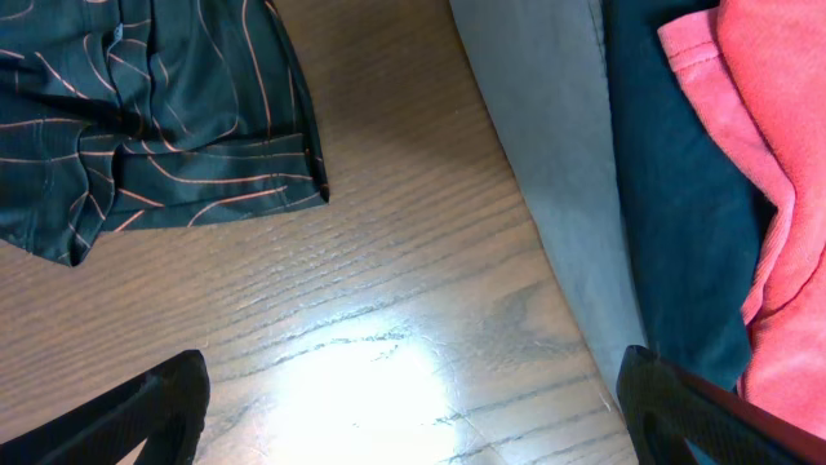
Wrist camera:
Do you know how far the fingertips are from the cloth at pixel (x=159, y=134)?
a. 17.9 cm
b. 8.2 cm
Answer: a
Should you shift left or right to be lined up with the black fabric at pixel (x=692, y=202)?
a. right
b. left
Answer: a
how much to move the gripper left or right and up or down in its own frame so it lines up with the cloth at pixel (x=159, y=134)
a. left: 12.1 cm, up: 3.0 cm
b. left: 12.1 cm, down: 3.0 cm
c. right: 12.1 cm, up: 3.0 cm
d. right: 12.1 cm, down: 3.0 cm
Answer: a
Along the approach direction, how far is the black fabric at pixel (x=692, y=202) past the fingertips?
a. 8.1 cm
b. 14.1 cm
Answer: a
